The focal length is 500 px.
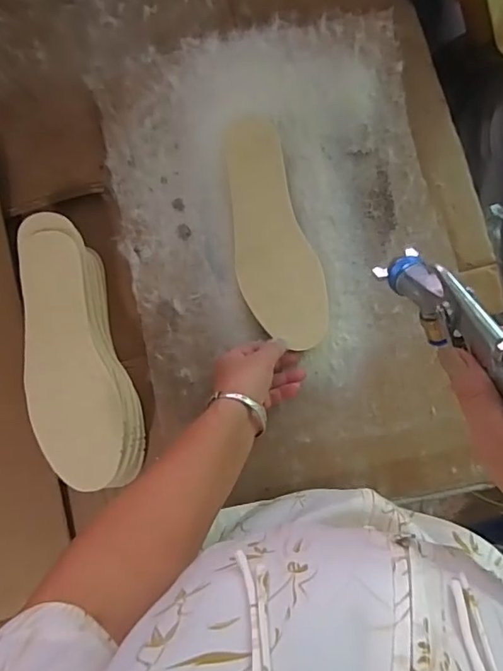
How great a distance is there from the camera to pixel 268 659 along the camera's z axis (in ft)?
0.749

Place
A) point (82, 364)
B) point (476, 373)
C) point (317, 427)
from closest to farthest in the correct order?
point (476, 373), point (82, 364), point (317, 427)

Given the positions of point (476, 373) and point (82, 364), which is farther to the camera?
point (82, 364)

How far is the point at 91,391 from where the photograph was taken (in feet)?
1.714

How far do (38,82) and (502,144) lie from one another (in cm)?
60.6

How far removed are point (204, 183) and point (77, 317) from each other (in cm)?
20.8

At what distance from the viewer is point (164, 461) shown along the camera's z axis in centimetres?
42.1

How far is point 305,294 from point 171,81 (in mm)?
292

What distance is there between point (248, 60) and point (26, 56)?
278 mm

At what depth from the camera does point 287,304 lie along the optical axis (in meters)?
0.566

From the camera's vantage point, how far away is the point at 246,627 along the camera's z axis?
24.3 cm

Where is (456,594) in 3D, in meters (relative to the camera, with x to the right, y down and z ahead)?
(0.108, 0.137, 0.266)

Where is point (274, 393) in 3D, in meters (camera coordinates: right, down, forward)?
(0.025, 0.062, 0.545)

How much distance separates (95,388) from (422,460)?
1.216 feet

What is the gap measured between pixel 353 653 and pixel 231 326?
38.3 centimetres

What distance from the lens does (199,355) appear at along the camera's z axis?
22.78 inches

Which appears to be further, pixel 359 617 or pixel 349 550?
pixel 349 550

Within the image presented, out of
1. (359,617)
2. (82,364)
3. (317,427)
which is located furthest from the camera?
(317,427)

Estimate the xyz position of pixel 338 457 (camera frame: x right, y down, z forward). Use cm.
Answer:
(9.9, 13.9, 57.6)

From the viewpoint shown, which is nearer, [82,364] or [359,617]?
[359,617]

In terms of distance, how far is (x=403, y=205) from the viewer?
0.580 metres

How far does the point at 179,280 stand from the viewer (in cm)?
57.8

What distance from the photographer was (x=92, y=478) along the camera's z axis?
0.511m
